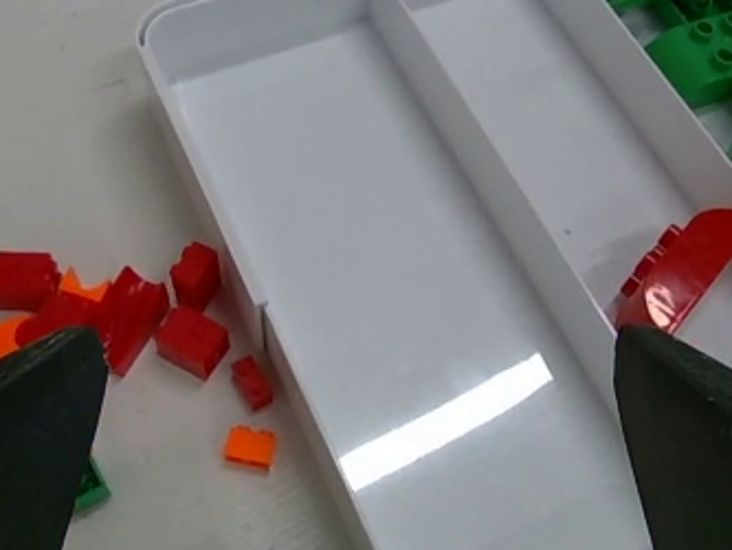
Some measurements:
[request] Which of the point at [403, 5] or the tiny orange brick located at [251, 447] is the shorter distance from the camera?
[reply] tiny orange brick located at [251, 447]
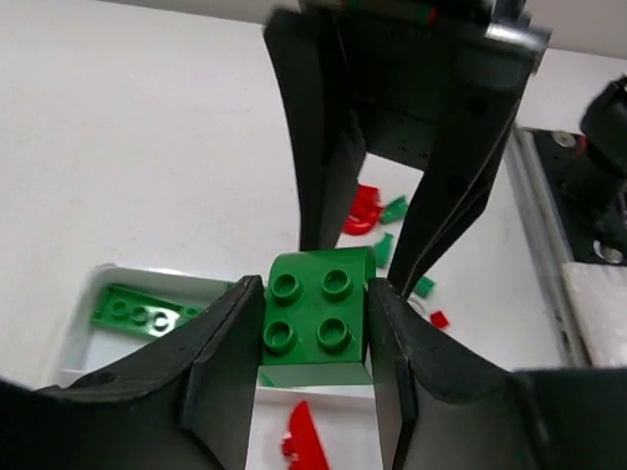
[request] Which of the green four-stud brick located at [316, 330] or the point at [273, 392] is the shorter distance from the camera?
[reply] green four-stud brick located at [316, 330]
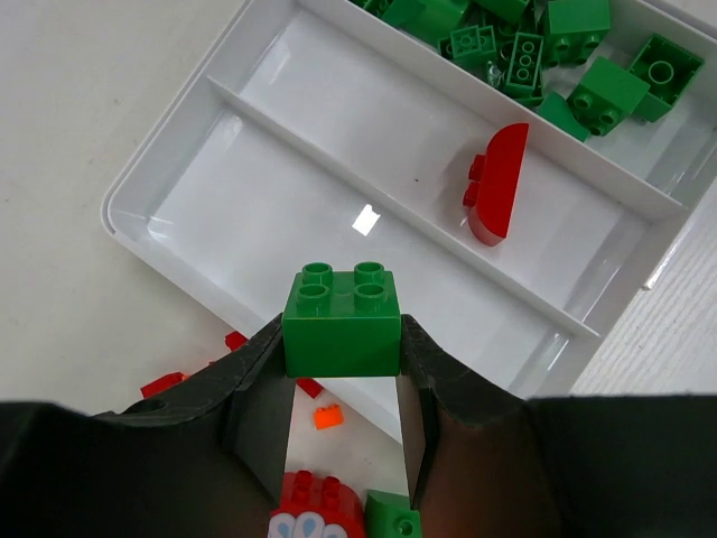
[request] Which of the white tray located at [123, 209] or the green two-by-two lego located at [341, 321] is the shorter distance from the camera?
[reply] green two-by-two lego
